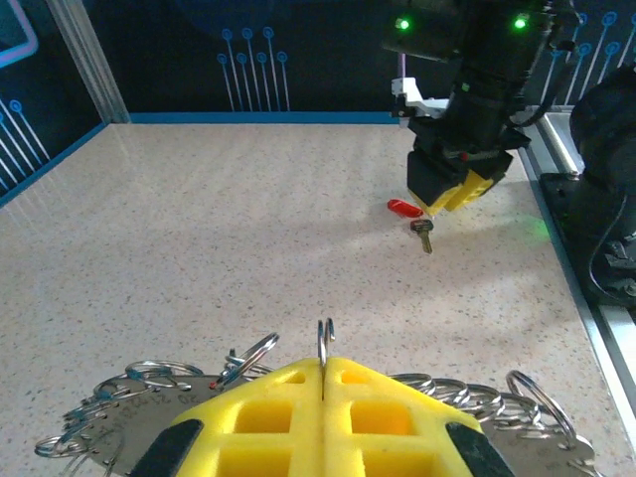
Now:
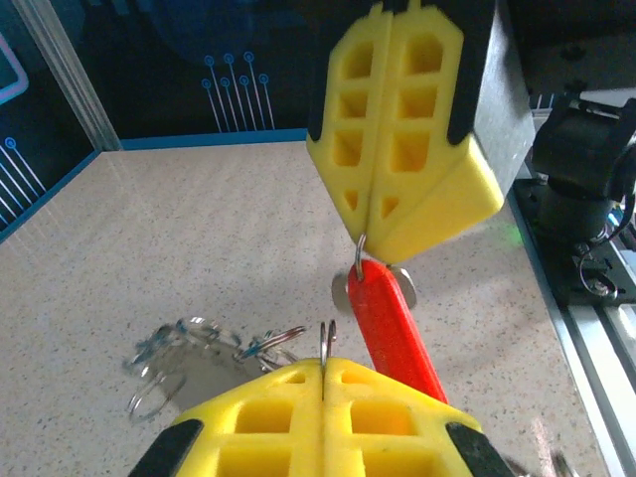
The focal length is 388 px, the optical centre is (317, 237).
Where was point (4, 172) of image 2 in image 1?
[7, 136]
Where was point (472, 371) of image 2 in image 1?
[495, 367]
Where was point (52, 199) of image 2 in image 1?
[55, 167]
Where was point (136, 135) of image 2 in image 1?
[146, 109]
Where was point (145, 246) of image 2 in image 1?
[150, 220]
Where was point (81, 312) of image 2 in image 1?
[80, 282]
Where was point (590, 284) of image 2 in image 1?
[625, 284]
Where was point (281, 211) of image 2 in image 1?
[294, 192]
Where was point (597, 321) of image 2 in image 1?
[631, 323]
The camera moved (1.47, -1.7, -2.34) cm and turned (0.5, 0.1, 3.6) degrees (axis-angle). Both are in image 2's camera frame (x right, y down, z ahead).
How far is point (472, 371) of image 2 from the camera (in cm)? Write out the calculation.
Same point in image 1: (495, 367)
Lens distortion: small
With the camera's turn undone = (495, 367) rotated by (-0.5, -0.1, -3.6) degrees = (503, 359)
Disparity in x = 503 - 472 = 31 px
Pixels from centre = 503 - 317 = 186 px
Depth = (focal length * move right - pixels from centre * move ahead) / disparity = (388 * 1.47 - 186 * (-2.34)) / 31 = (570.36 - (-435.24)) / 31 = 1005.6 / 31 = 32.4 cm
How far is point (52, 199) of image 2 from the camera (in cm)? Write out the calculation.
Same point in image 1: (55, 167)
Lens distortion: small
With the camera's turn undone = (55, 167) rotated by (-0.5, -0.1, -3.6) degrees = (51, 187)
Disparity in y = 187 - 199 = -12 px
Pixels from centre = 187 - 237 = -50 px
Depth = (focal length * move down - pixels from centre * move ahead) / disparity = (388 * (-1.7) - (-50) * (-2.34)) / (-12) = (-659.6 - 117) / (-12) = -776.6 / (-12) = 64.7 cm
